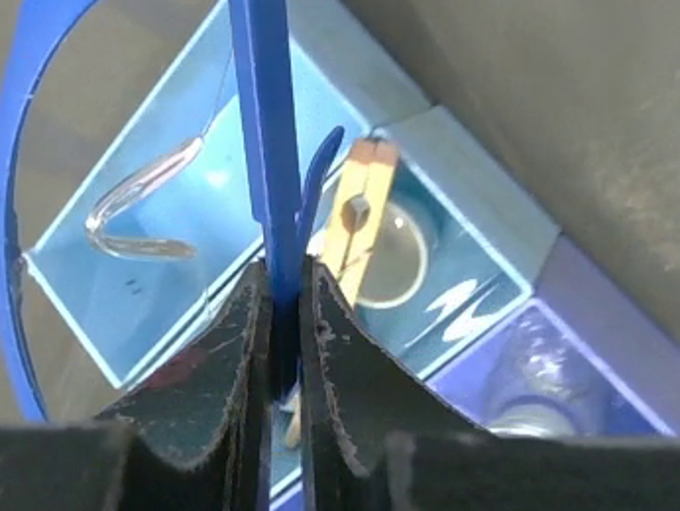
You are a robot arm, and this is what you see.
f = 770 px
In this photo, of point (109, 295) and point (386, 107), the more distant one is point (109, 295).
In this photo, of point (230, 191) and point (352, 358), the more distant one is point (230, 191).
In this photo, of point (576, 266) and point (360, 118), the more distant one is point (576, 266).
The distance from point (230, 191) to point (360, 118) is 13.0 cm.
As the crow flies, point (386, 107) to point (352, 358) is 19.1 cm.
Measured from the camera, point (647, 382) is 26.9 cm away.
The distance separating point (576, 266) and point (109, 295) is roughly 20.6 cm.
